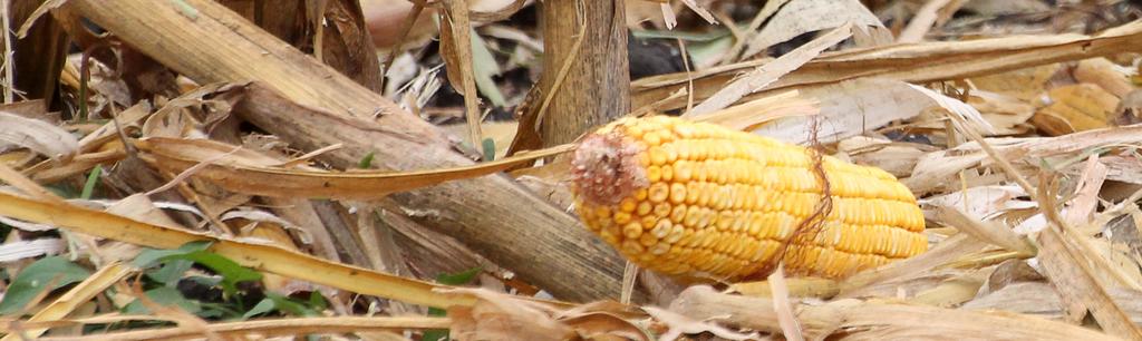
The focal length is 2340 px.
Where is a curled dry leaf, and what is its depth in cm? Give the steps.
Location: (306, 179)
Endpoints: (145, 155), (570, 148)
Apparent span = sqrt((570 - 145)^2 + (155 - 148)^2) = 425 px
True span: about 16.1 cm
Distance from the camera = focal length * true span / apparent span = 2340 * 16.1 / 425 = 88.6 cm
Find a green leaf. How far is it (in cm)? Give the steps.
Location: (195, 256)
Endpoints: (136, 256), (260, 275)
Apparent span = sqrt((260 - 136)^2 + (275 - 256)^2) = 125 px
True span: about 4.6 cm
Distance from the camera = focal length * true span / apparent span = 2340 * 4.6 / 125 = 86.1 cm
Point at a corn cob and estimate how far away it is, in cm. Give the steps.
Location: (735, 202)
Endpoints: (574, 178), (923, 236)
Apparent span = sqrt((923 - 574)^2 + (236 - 178)^2) = 354 px
True span: about 12.7 cm
Distance from the camera = focal length * true span / apparent span = 2340 * 12.7 / 354 = 83.9 cm
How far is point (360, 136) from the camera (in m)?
0.924
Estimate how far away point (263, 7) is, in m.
1.067
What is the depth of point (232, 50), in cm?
95.4
